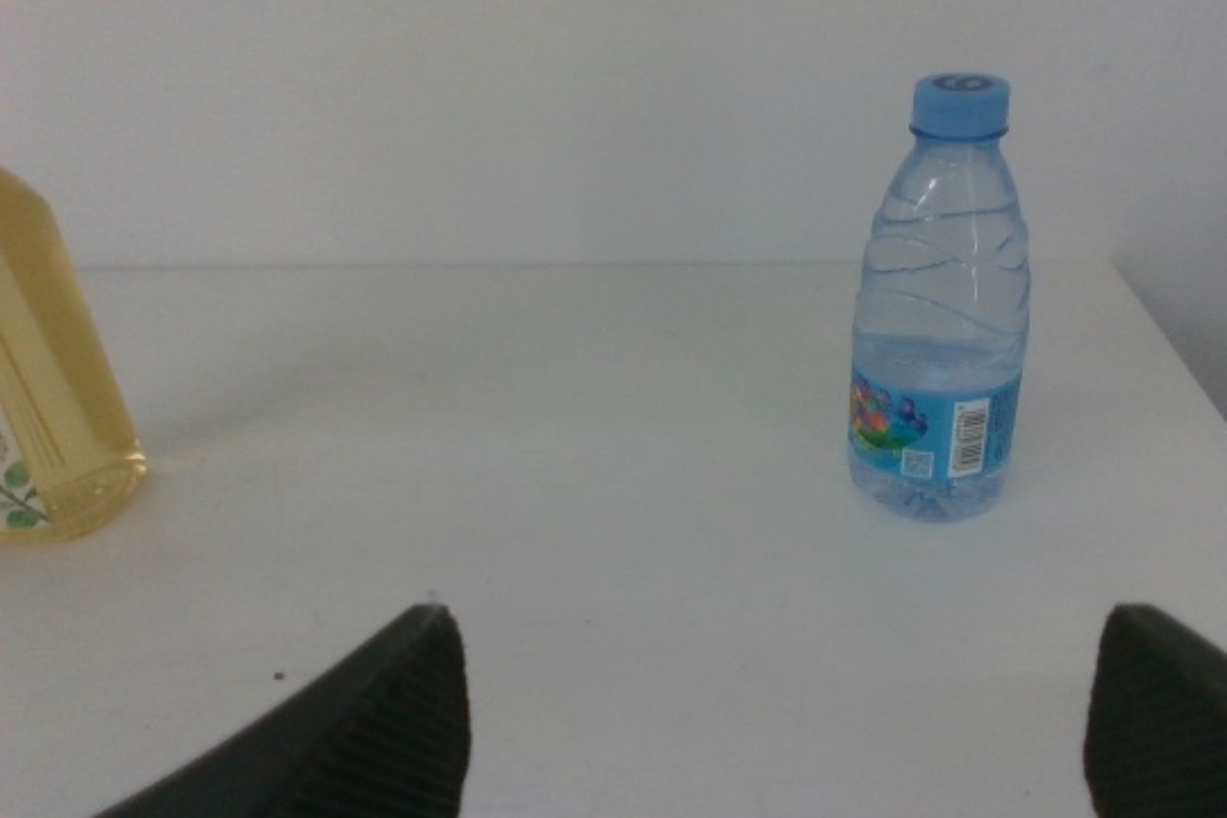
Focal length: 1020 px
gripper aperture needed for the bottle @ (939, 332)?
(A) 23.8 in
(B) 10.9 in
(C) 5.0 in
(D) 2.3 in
D
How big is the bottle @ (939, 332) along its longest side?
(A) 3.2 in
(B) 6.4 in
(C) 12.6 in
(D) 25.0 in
B
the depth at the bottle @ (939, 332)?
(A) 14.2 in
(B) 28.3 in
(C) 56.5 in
A
